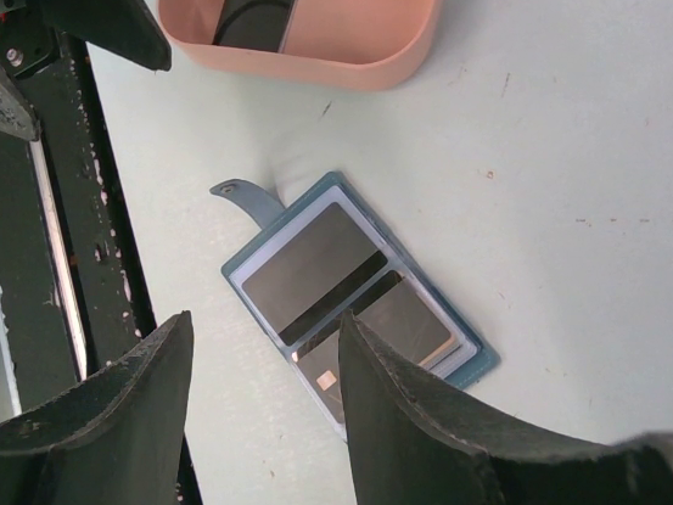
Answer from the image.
Quick sanity check: the surface at (x=46, y=29) more than 67 cm out from the camera? True or false?
false

Find the difference in distance from the camera, the surface at (x=173, y=139) versus the surface at (x=656, y=415). In cm, please.
By about 8.8 cm.

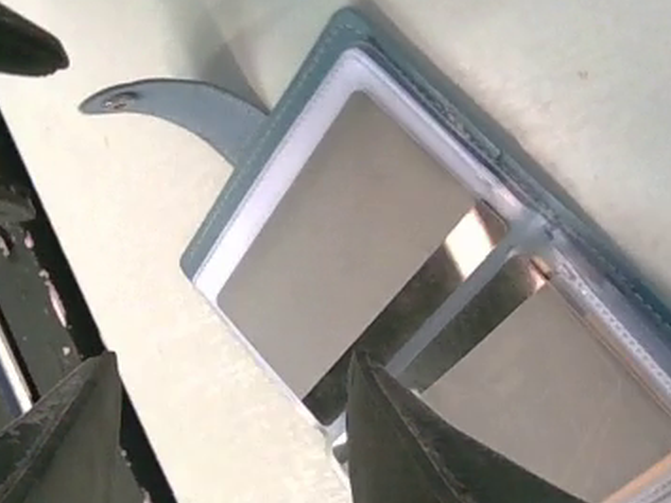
Quick sanity check: the surface at (x=401, y=356) more than 30 cm out from the camera? True or false?
false

Find the difference in distance from the camera, the surface at (x=244, y=180) versus the surface at (x=590, y=44). In cm, please.
By about 5.4 cm.

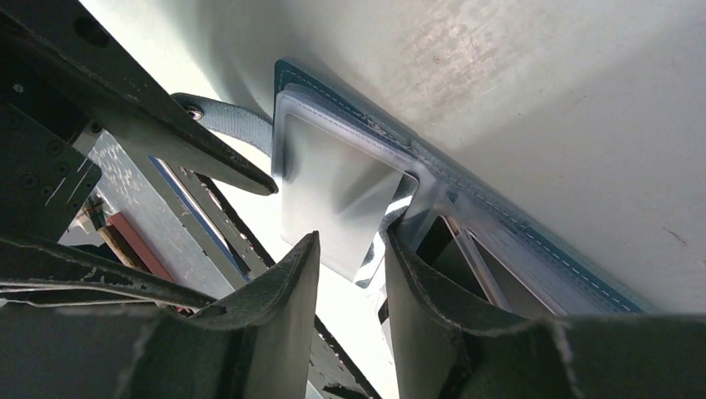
Quick sanity check: the surface at (x=141, y=79) more than 8 cm out from the camera? True or false?
true

Find the difference in distance from the camera, the surface at (x=468, y=87) versus the surface at (x=270, y=359). In cm, please.
By about 3.4 cm.

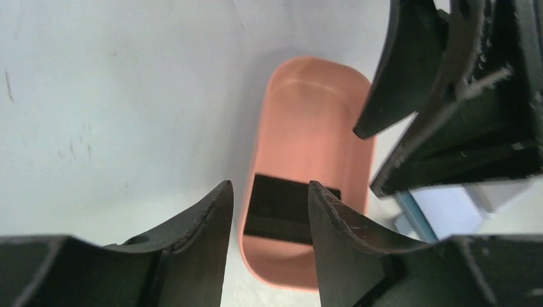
Quick sanity check: the surface at (x=291, y=185) more than 60 cm out from the camera? True or false?
false

Find the difference in distance from the camera, the surface at (x=148, y=122) versus the surface at (x=494, y=112). In cm, please.
By about 12.1 cm.

